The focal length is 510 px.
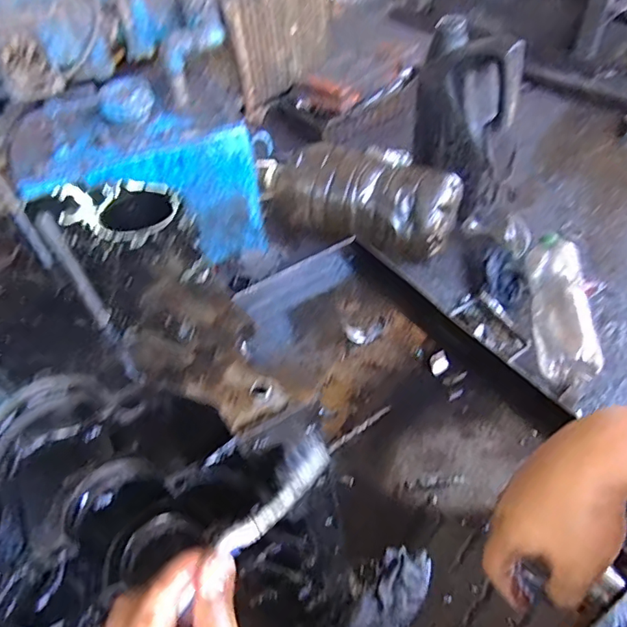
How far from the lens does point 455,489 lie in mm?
678

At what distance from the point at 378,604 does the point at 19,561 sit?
38.0 centimetres

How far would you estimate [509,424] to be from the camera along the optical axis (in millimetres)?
737

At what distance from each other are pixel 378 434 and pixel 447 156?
58.9 cm

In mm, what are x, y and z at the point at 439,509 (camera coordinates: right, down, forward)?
(168, 261, 664)

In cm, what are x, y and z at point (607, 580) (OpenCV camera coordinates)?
(34.2, 31.1, 57.4)

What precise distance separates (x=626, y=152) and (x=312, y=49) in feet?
2.757

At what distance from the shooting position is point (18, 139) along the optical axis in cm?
87.2

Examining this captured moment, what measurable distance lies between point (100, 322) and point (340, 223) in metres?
0.708

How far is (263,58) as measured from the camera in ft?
4.226

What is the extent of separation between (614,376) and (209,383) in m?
0.748

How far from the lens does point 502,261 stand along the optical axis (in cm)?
93.3

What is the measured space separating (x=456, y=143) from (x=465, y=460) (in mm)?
610

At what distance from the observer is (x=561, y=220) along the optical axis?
40.66 inches

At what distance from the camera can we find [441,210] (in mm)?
898

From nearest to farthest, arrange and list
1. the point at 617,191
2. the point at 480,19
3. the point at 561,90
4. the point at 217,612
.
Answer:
the point at 217,612 → the point at 617,191 → the point at 561,90 → the point at 480,19

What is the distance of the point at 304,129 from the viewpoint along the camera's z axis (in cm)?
126.5

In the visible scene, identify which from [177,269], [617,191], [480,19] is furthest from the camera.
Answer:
[480,19]

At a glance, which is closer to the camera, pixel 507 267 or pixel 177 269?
pixel 177 269

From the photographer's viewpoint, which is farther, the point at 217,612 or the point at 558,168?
the point at 558,168

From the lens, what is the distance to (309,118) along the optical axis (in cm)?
125.6

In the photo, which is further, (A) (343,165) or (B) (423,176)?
(A) (343,165)

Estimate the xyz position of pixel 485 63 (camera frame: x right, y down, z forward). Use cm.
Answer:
(29.1, -42.2, 86.8)
